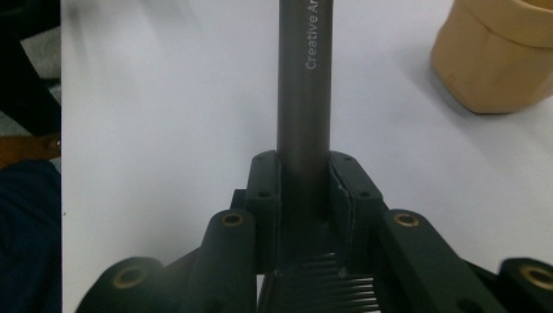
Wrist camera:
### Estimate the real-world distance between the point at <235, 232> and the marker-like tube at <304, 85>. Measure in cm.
4.2

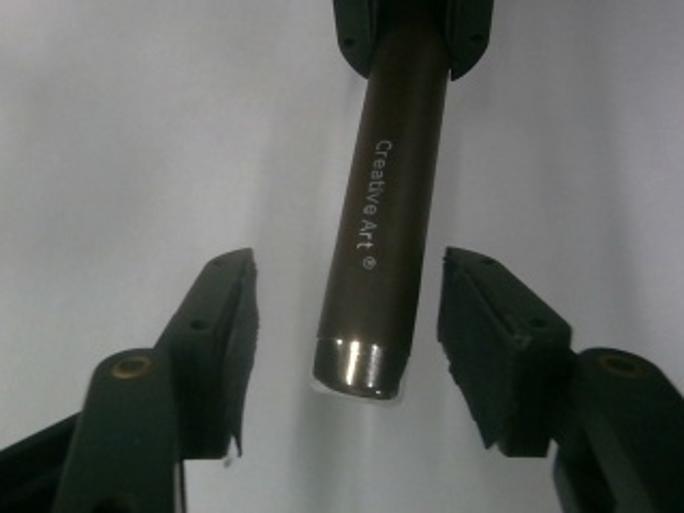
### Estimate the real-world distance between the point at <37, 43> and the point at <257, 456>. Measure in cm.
18.7

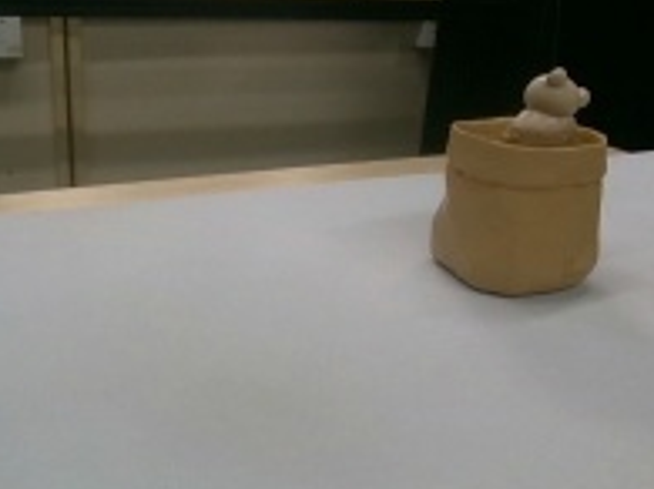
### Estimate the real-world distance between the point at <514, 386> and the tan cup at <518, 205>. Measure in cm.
9.6

